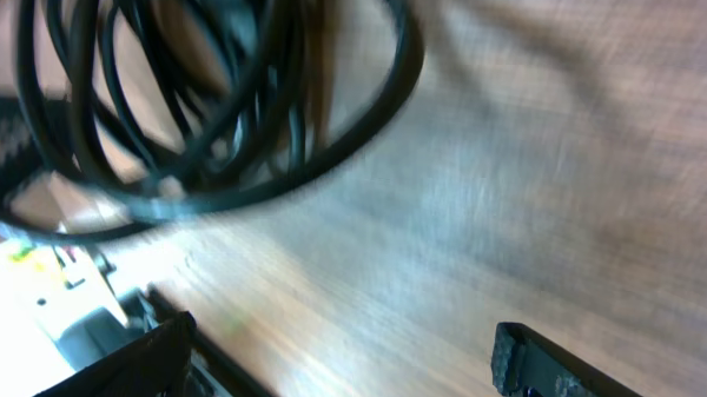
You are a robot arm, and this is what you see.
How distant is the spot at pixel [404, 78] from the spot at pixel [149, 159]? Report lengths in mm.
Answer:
136 mm
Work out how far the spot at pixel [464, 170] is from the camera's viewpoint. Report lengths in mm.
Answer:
109 mm
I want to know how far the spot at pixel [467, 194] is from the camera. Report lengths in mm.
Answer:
112 mm
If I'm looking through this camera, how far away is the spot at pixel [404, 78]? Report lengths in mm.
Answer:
92 mm
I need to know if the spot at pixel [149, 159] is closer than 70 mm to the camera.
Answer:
nope
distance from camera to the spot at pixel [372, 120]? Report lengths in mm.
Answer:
88 mm
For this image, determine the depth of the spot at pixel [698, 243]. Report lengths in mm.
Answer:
81 mm
